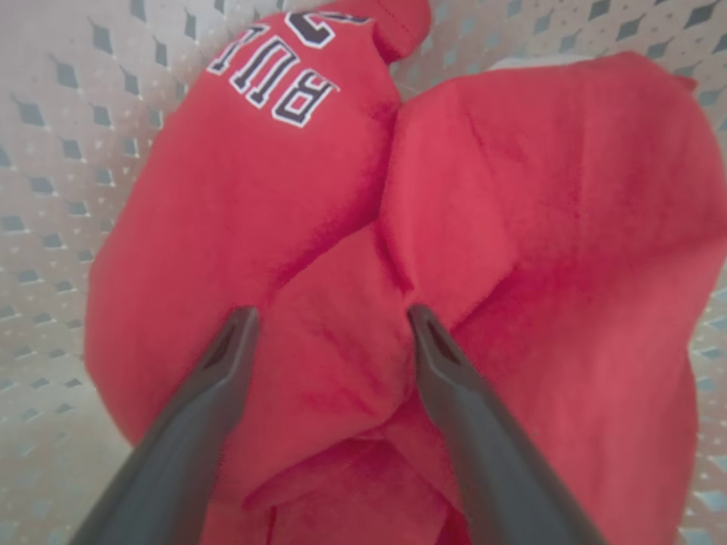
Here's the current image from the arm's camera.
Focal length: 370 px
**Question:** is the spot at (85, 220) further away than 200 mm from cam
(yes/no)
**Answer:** No

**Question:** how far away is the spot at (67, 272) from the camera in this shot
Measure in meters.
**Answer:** The camera is 0.140 m from the spot at (67, 272).

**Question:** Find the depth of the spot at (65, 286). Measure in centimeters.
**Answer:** The depth is 14.2 cm.

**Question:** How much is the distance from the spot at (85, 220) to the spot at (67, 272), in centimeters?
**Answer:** About 2.4 cm, straight-line.

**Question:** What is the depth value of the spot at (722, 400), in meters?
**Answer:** Around 0.121 m.

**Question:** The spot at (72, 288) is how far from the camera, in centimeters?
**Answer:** Estimated at 14.5 cm.

